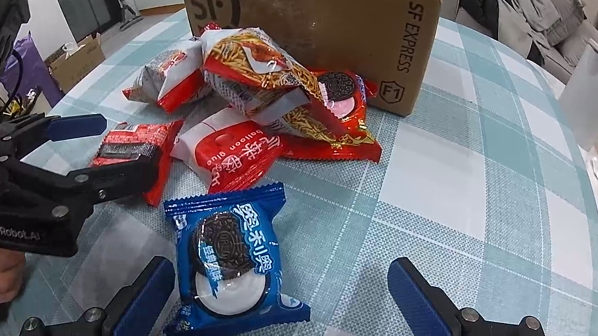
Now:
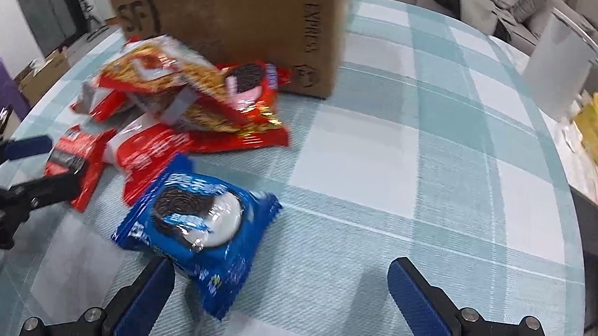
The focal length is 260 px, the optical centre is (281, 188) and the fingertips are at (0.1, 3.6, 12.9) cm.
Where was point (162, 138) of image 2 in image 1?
[254, 139]
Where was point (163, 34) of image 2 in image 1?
[255, 27]
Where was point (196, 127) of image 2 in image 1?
[292, 132]
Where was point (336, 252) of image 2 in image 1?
[425, 269]
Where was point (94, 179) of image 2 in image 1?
[165, 175]
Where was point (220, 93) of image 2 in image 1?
[321, 100]
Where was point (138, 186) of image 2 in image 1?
[224, 190]
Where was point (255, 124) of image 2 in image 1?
[350, 135]
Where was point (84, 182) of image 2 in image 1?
[159, 176]
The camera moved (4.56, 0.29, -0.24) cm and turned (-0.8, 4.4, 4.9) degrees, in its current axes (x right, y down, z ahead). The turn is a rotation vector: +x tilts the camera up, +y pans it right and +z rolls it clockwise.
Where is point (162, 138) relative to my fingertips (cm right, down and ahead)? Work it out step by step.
In image 1: (254, 139)
Lens distortion: too large to triangulate
Estimated depth ≈ 15.1 cm
Right of the camera ≈ -7.6 cm
Down from the camera ≈ -3.1 cm
From the fingertips = (right, down, depth) - fingertips = (-7.6, -3.1, 15.1) - (0.1, 3.6, 12.9) = (-7.7, -6.7, 2.2) cm
Would the fingertips close on that exact spot? no
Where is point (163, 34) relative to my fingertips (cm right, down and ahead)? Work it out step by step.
In image 1: (255, 27)
Lens distortion: too large to triangulate
Estimated depth ≈ 18.8 cm
Right of the camera ≈ -10.7 cm
Down from the camera ≈ -14.0 cm
From the fingertips = (right, down, depth) - fingertips = (-10.7, -14.0, 18.8) - (0.1, 3.6, 12.9) = (-10.8, -17.6, 5.9) cm
Would the fingertips close on that exact spot? no
